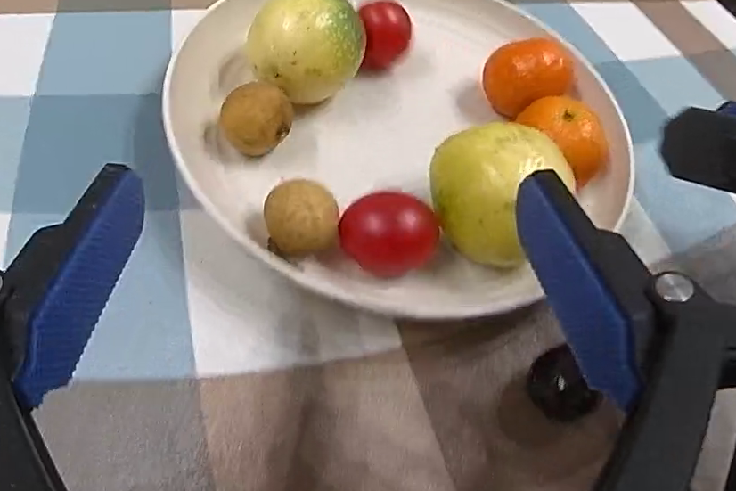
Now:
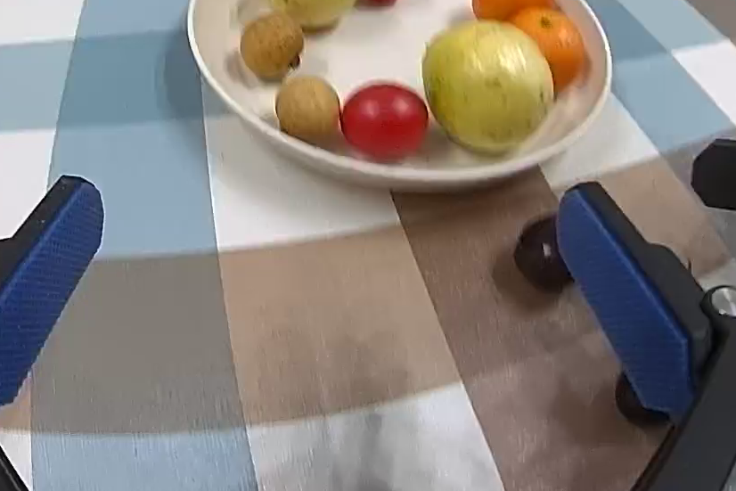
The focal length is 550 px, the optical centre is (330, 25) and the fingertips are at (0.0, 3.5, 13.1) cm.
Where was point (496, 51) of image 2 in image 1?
[518, 164]
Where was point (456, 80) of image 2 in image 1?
[472, 200]
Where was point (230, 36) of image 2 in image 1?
[209, 103]
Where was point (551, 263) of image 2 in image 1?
[564, 395]
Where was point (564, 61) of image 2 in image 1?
[586, 161]
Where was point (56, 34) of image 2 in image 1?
[14, 88]
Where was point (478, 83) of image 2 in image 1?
[497, 205]
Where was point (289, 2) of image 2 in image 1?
[280, 77]
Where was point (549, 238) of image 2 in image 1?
[563, 369]
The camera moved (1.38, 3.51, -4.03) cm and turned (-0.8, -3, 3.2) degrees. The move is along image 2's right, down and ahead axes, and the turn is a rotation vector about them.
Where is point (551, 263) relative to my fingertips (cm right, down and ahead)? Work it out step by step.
In image 1: (564, 395)
Lens distortion: too large to triangulate
Depth by eye ≈ 18.7 cm
Right of the camera ≈ 8.6 cm
Down from the camera ≈ 9.2 cm
From the fingertips = (right, down, depth) − fingertips = (8.6, 9.2, 18.7) − (0.0, 3.5, 13.1) = (8.6, 5.7, 5.6) cm
Between the fingers? no
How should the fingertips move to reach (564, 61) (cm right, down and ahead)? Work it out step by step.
In image 1: (586, 161)
Lens distortion: too large to triangulate
Depth by eye ≈ 27.3 cm
Right of the camera ≈ 12.4 cm
Down from the camera ≈ 1.9 cm
From the fingertips = (right, down, depth) − fingertips = (12.4, 1.9, 27.3) − (0.0, 3.5, 13.1) = (12.4, -1.6, 14.2) cm
Between the fingers? no
